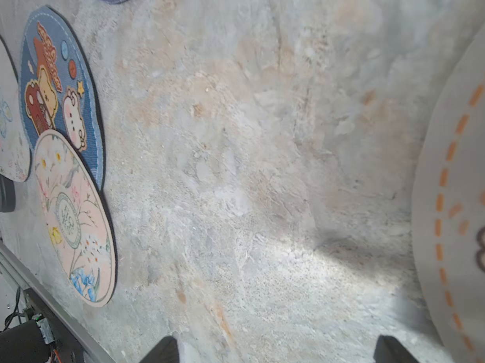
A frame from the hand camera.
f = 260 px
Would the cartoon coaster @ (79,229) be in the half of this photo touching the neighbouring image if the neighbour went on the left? yes
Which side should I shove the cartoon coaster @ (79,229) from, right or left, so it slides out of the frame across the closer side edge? right
